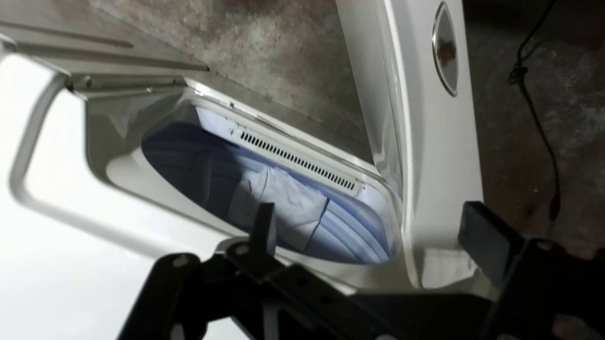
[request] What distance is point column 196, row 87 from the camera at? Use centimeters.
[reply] About 80.4 centimeters.
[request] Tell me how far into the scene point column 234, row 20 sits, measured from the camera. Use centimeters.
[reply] About 118.0 centimeters.
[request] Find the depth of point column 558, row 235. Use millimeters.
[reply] About 1425 millimeters.
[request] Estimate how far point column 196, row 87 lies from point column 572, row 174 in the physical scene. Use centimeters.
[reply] About 142.1 centimeters.
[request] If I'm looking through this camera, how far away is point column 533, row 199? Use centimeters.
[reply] About 139.1 centimeters.
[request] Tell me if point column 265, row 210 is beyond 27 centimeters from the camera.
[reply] No.
